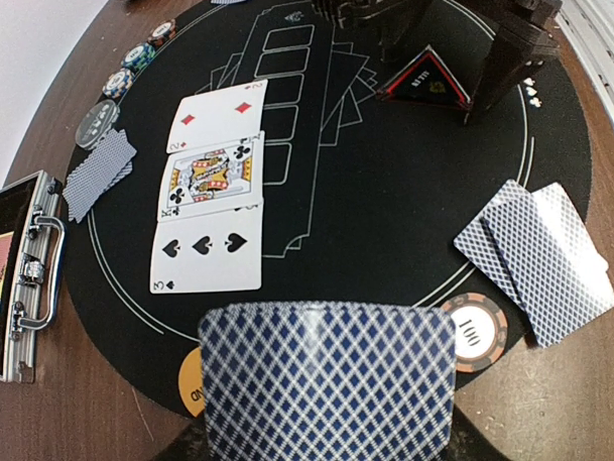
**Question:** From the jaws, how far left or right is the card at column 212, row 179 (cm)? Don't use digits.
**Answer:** Left by nine centimetres

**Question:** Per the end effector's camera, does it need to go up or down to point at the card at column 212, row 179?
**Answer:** Up

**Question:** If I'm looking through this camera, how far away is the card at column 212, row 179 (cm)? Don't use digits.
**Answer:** Twenty-three centimetres

